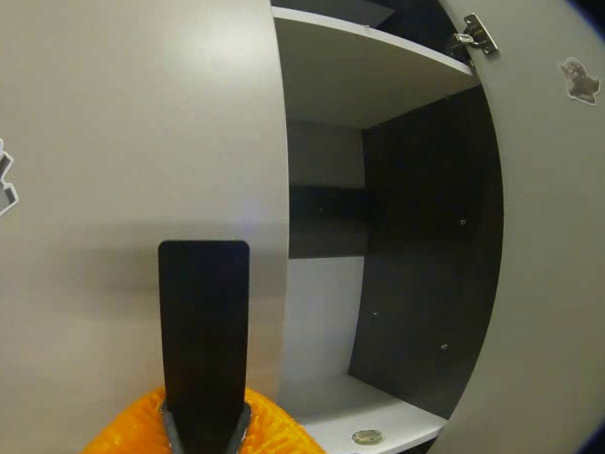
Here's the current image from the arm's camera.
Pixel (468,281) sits 0.295 metres from the camera.
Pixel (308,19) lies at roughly 0.189 metres from the camera.
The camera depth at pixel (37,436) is 0.100 metres.
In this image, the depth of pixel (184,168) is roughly 0.139 metres.
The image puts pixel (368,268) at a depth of 0.492 metres.
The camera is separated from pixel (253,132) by 0.154 metres.
